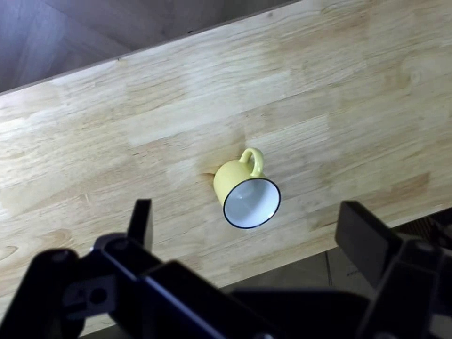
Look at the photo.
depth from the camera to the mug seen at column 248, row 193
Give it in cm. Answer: 62.3 cm
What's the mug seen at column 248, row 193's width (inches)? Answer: 3.5 in
